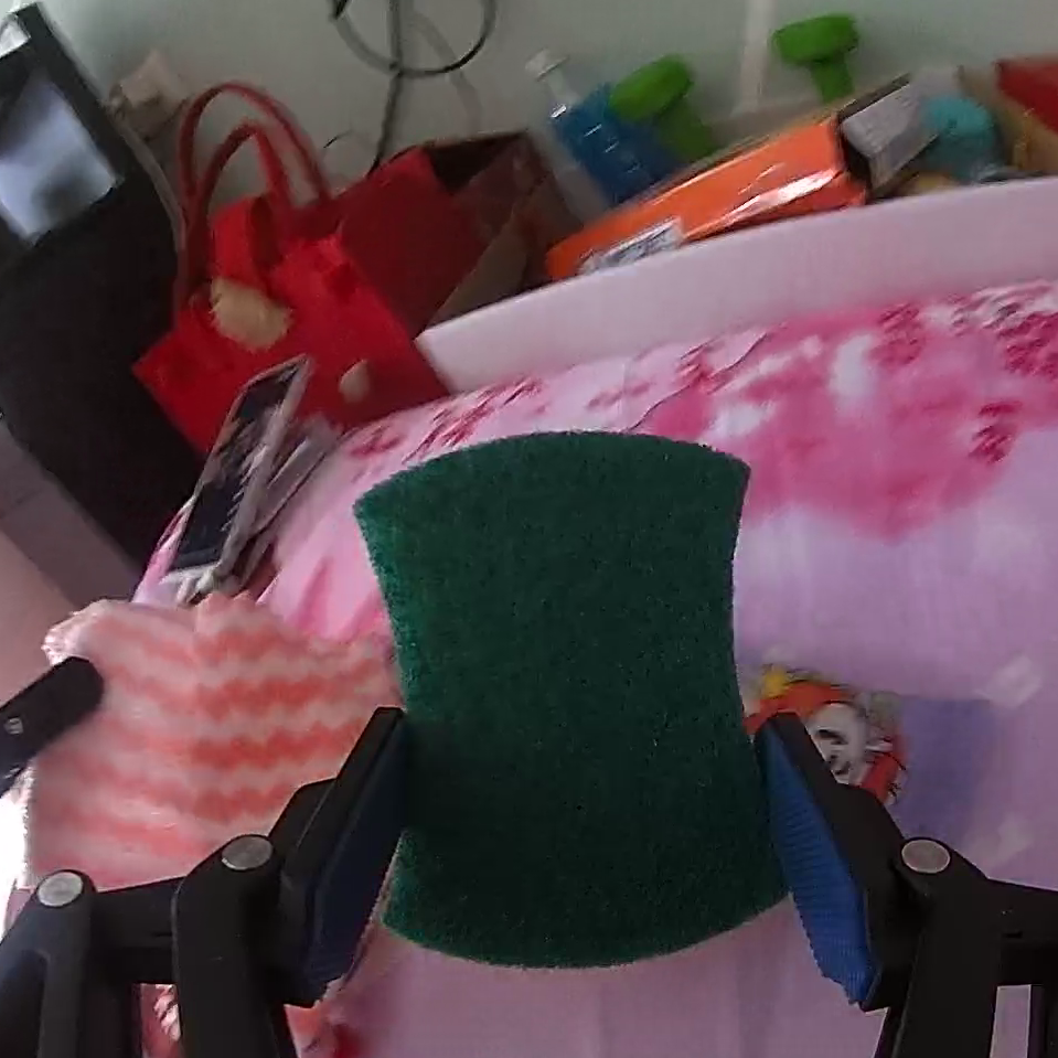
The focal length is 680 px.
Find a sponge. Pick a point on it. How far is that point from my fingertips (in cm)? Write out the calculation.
Where the fingertips would meet: pixel (583, 730), depth: about 12.9 cm
Sponge: pixel (587, 822), depth: about 9.9 cm
Forward = object depth - fingertip depth = 9.9 - 12.9 = -3.0 cm
Right of the fingertips: about 0.0 cm
Down from the fingertips: about 0.7 cm
Straight-line distance = sqrt(forward^2 + right^2 + down^2) = sqrt((-3.0)^2 + 0.0^2 + 0.7^2) = 3.1 cm
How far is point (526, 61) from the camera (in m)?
0.510
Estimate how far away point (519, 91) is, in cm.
53.5
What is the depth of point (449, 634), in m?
0.107
